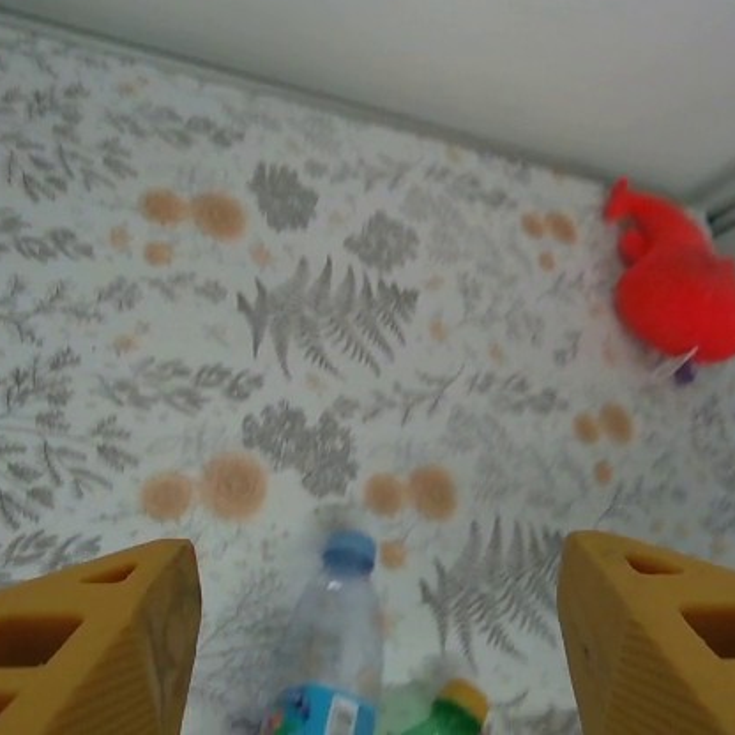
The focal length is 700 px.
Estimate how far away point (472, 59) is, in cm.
64.5
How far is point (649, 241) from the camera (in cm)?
71.4
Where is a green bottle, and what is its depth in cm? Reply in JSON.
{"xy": [462, 707], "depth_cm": 40.7}
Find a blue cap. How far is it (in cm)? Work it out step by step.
Pixel: (350, 550)
Edge pixels: (325, 547), (376, 553)
Apparent size = √((376 − 325)² + (553 − 547)²) = 51 px
True size ≈ 3.1 cm
Distance = focal length × true size / apparent size = 700 × 3.1 / 51 = 42.5 cm
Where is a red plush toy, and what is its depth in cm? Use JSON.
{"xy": [684, 301], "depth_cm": 61.9}
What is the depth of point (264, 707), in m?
0.383
